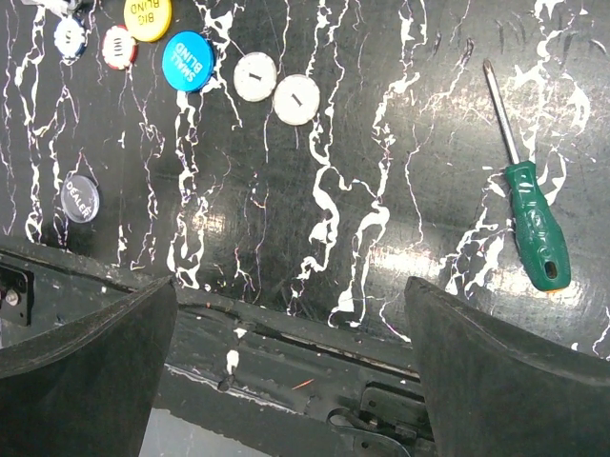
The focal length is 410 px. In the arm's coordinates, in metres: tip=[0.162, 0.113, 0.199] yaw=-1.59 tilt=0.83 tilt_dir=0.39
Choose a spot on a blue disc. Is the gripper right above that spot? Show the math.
Blue disc: pixel (188, 61)
Going straight down, the gripper lands at: (386, 227)
Error right in the picture ≈ -0.172 m
Error up in the picture ≈ 0.141 m
Picture right, in the arm's axes = (cos(yaw), sin(yaw)) = (cos(-1.59), sin(-1.59)) = (-0.019, -1.000)
Picture up, in the arm's axes = (-sin(yaw), cos(yaw)) = (1.000, -0.019)
Move = error right × picture right + error up × picture up = -0.172 × (-0.019, -1.000) + 0.141 × (1.000, -0.019) = (0.144, 0.169) m
New position = tip + move = (0.162, 0.113) + (0.144, 0.169) = (0.306, 0.282) m
Length of the move = √(0.144² + 0.169²) = 0.222 m
Lined up (within 0.02 m)? 0.222 ≥ 0.02, so no
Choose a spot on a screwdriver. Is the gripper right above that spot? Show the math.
Screwdriver: pixel (538, 233)
Going straight down, the gripper lands at: (386, 227)
Error right in the picture ≈ 0.101 m
Error up in the picture ≈ 0.002 m
Picture right, in the arm's axes = (cos(yaw), sin(yaw)) = (cos(-1.59), sin(-1.59)) = (-0.019, -1.000)
Picture up, in the arm's axes = (-sin(yaw), cos(yaw)) = (1.000, -0.019)
Move = error right × picture right + error up × picture up = 0.101 × (-0.019, -1.000) + 0.002 × (1.000, -0.019) = (0.000, -0.101) m
New position = tip + move = (0.162, 0.113) + (0.000, -0.101) = (0.162, 0.012) m
Length of the move = √(0.000² + (-0.101)²) = 0.101 m
Lined up (within 0.02 m)? 0.101 ≥ 0.02, so no
